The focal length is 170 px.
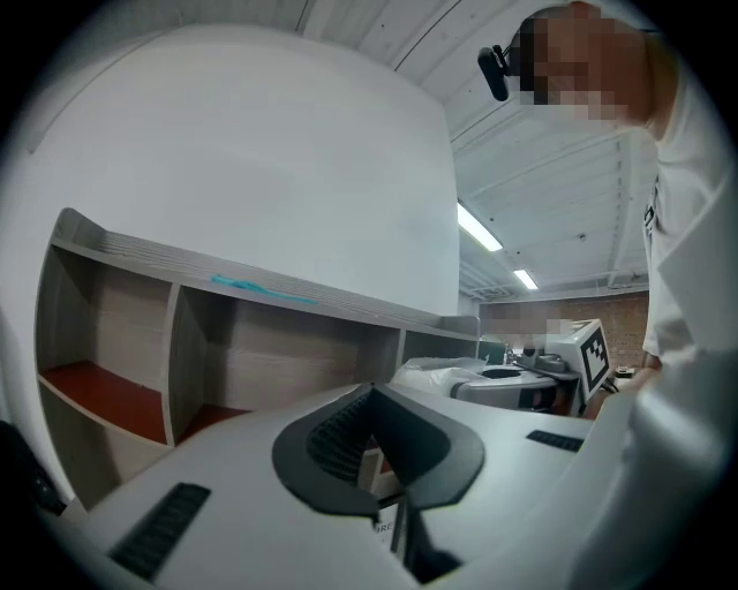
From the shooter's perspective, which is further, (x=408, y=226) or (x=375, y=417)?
(x=408, y=226)

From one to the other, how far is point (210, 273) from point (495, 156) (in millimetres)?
2128

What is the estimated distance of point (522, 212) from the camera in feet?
5.451

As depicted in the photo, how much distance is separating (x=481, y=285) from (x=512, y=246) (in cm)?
181.6

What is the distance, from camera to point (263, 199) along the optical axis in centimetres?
30.9

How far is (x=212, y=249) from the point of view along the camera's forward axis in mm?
258

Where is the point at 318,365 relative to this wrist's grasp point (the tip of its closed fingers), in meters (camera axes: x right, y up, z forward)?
(-0.111, -0.092, 0.221)

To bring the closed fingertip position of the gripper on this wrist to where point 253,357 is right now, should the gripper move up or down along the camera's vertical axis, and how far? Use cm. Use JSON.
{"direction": "down", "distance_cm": 6.3}

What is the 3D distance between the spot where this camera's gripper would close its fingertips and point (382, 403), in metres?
0.024

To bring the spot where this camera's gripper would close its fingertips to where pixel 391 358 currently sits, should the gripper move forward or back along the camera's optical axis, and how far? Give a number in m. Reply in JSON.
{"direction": "forward", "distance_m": 0.162}

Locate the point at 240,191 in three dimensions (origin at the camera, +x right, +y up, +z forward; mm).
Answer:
(-272, 217, 286)

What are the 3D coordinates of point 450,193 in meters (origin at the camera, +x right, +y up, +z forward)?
(0.345, 0.434, 0.641)

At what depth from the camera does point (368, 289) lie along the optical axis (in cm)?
41.0

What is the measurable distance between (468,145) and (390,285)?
1.726m

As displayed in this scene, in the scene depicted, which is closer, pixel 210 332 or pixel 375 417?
pixel 375 417

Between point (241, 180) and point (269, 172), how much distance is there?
0.214ft

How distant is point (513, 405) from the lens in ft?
0.374

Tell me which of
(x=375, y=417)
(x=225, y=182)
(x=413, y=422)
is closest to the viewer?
(x=413, y=422)

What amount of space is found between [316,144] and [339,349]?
53.3cm

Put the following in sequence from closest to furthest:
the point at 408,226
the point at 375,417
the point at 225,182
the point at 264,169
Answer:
the point at 375,417
the point at 225,182
the point at 264,169
the point at 408,226

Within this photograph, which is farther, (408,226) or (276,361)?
(408,226)

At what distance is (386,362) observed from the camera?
28.1 cm

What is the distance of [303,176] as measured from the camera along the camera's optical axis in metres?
0.354

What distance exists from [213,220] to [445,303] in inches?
25.68

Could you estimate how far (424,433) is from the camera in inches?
2.25

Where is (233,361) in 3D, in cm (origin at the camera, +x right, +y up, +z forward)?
(-24.4, -12.1, 25.5)

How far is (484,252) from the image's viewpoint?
280.4 cm
